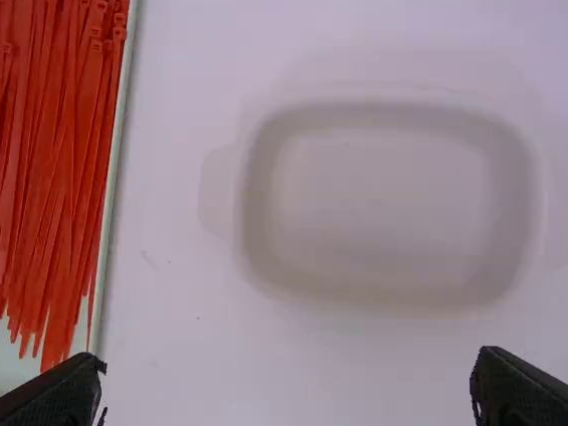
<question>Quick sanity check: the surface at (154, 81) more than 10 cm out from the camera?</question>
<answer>yes</answer>
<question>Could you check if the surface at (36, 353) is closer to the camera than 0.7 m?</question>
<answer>yes</answer>
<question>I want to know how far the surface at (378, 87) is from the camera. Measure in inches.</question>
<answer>about 11.4 in</answer>
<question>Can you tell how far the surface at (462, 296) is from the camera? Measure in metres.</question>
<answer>about 0.275 m</answer>
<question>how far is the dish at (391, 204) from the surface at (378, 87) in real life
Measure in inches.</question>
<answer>about 3.4 in</answer>
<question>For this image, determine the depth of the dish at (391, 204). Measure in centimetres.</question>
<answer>about 28.4 cm</answer>
